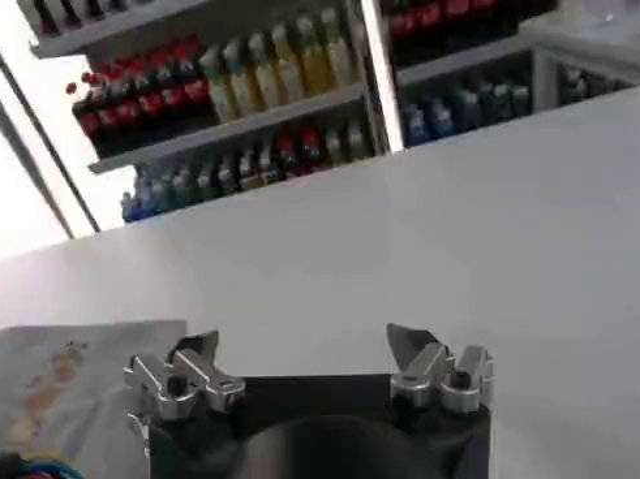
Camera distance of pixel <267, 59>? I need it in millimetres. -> Approximately 1225 mm.
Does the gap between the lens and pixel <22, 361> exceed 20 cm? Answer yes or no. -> Yes.
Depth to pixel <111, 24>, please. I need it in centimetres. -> Approximately 115.1 cm.
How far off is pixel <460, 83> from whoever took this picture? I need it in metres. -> Approximately 1.398 m.
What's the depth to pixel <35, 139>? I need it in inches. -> Approximately 77.6 in.
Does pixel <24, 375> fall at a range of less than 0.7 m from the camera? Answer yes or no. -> Yes.
